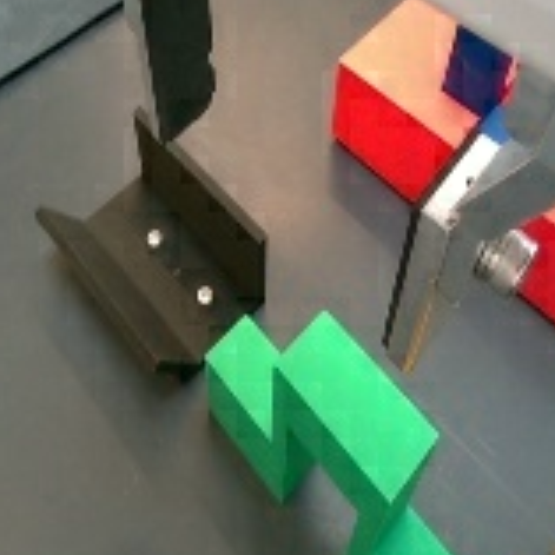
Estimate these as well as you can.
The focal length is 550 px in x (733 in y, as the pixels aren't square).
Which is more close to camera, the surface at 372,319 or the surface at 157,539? The surface at 157,539.
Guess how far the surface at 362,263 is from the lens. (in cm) 38 cm.
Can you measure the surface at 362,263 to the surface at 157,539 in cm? 19 cm.
